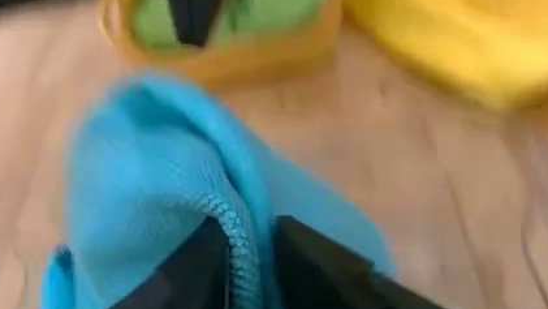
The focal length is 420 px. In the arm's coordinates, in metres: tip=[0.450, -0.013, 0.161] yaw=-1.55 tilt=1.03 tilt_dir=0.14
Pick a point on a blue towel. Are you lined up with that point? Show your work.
Blue towel: pixel (238, 237)
Going straight down, the gripper lands at: (250, 243)
Error right in the picture ≈ -0.001 m
Error up in the picture ≈ -0.007 m
Picture right, in the arm's axes = (cos(yaw), sin(yaw)) = (cos(-1.55), sin(-1.55)) = (0.021, -1.000)
Picture up, in the arm's axes = (-sin(yaw), cos(yaw)) = (1.000, 0.021)
Move = error right · picture right + error up · picture up = -0.001 · (0.021, -1.000) + (-0.007) · (1.000, 0.021) = (-0.007, 0.001) m
Goal = tip + move = (0.450, -0.013) + (-0.007, 0.001) = (0.443, -0.012) m
Distance to move = √((-0.007)² + 0.001²) = 0.007 m
Lined up (within 0.02 m)? 0.007 < 0.02, so yes
